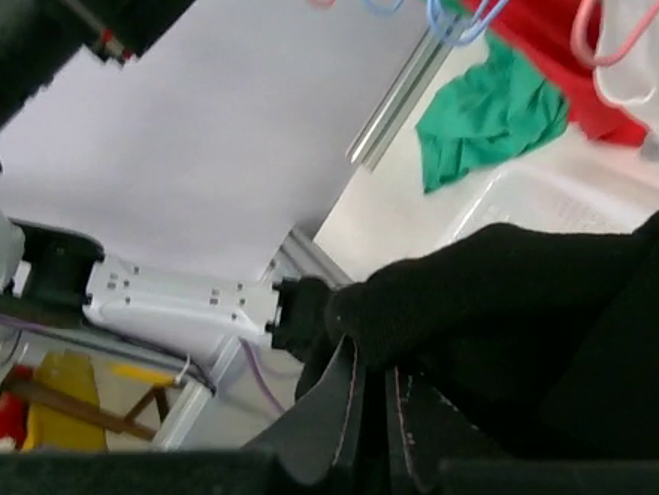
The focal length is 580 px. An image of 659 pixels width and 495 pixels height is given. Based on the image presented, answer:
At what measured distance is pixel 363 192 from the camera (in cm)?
86.5

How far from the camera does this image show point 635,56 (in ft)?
1.155

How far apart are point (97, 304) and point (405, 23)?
1.920 feet

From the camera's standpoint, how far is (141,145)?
81.0cm

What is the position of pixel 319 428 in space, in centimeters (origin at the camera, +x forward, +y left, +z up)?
(8.5, 0.1, -2.7)

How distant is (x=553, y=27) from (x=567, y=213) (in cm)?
15.5

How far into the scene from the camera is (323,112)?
0.888m

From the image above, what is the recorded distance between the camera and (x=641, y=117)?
0.411 m

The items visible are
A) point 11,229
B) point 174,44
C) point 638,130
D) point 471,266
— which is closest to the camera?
point 471,266

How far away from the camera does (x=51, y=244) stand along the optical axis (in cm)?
61.1

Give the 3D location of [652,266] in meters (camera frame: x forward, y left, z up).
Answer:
(0.134, -0.078, -0.005)

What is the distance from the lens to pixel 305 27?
2.693 feet

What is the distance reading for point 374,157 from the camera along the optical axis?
866mm

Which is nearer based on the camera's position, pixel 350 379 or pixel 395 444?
pixel 395 444

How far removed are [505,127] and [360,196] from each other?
273 mm

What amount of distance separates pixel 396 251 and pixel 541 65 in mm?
336

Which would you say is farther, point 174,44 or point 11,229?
point 174,44

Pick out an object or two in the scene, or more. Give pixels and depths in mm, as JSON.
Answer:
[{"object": "black fabric", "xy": [605, 344], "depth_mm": 125}]
